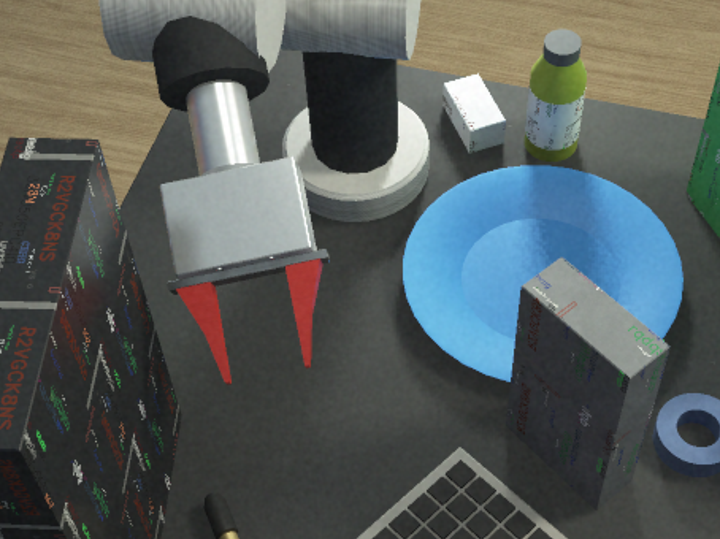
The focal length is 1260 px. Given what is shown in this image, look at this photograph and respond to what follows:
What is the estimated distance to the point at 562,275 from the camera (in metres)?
0.806

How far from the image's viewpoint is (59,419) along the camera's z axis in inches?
25.75

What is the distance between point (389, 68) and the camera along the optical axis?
987 millimetres

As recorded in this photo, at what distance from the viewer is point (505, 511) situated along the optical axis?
34.64 inches

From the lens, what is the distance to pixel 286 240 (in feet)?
2.636

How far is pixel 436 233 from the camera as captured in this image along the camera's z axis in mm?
1041

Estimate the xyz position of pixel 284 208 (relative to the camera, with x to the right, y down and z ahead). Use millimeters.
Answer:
(-48, -39, 808)

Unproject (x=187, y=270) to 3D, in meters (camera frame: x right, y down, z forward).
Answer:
(-0.110, 0.001, 0.805)

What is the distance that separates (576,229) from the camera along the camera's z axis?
1.050 m

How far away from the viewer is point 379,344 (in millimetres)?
992

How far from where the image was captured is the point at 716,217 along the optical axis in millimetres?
1037

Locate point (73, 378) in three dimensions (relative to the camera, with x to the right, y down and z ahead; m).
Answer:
(-0.155, 0.059, 0.678)
